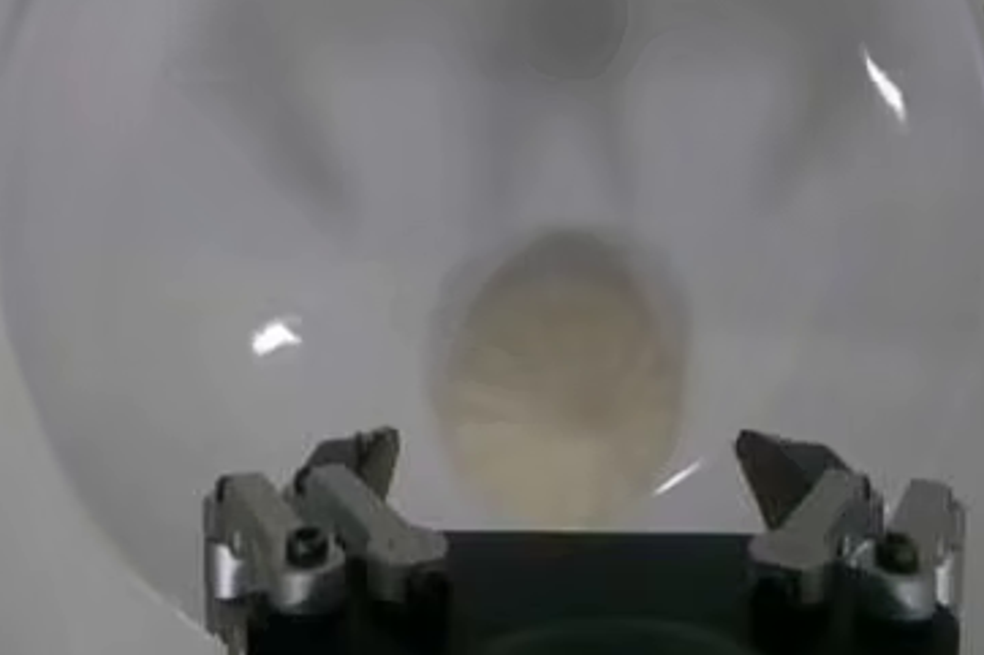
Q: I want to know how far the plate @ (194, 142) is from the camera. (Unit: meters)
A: That's 0.272 m.
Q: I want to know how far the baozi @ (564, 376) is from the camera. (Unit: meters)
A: That's 0.303 m.
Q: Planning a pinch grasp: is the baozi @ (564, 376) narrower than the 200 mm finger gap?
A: yes
